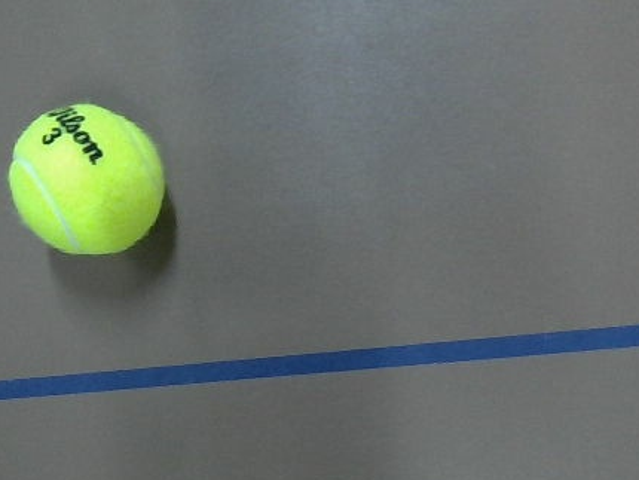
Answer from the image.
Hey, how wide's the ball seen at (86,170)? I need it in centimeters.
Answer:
~6.1 centimeters
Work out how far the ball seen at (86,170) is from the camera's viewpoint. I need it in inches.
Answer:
~10.7 inches
